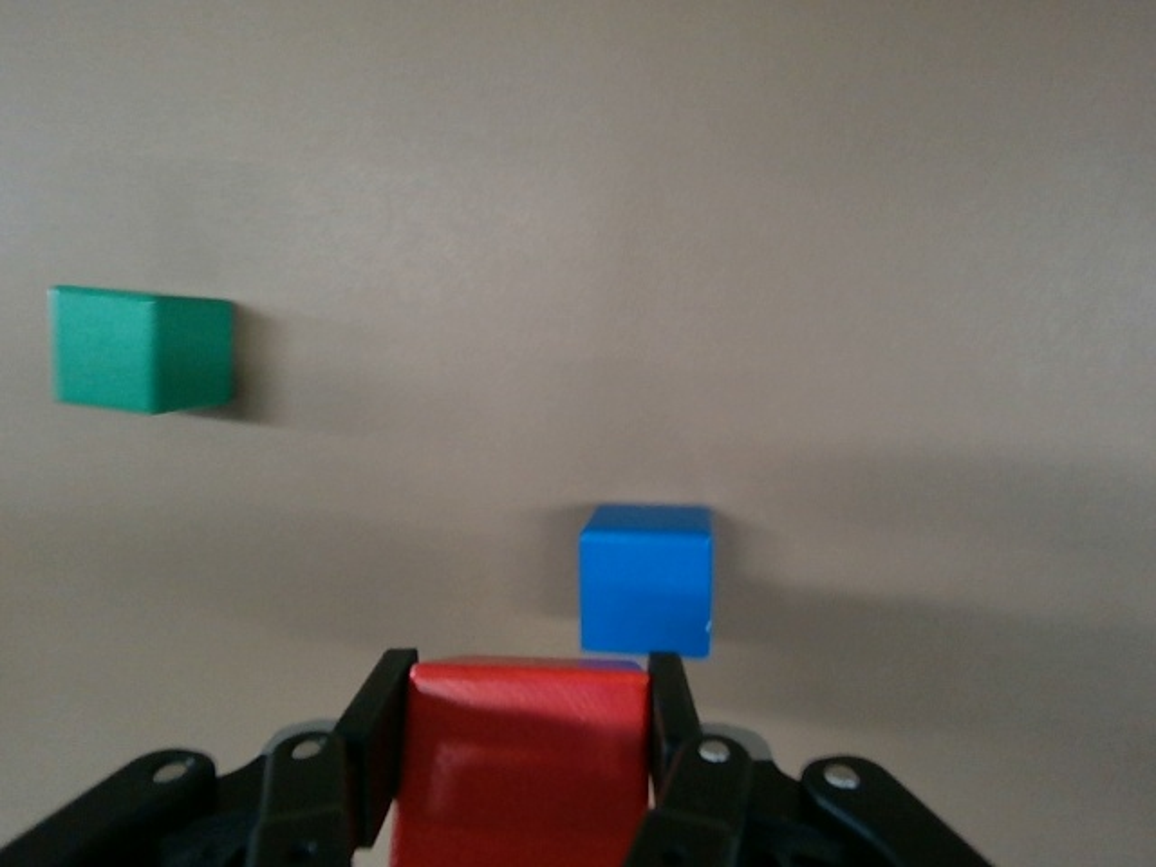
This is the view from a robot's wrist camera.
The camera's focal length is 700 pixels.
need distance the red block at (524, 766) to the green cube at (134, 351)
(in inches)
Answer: I'd say 9.6 in.
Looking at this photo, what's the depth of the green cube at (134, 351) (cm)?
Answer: Estimated at 28.3 cm.
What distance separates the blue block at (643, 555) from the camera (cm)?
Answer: The depth is 26.1 cm.
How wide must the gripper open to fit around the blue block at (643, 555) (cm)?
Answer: Maybe 4.9 cm.
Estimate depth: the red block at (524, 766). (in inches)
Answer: The camera is 5.6 in from the red block at (524, 766).
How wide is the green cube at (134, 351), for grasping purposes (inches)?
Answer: About 1.9 in across.
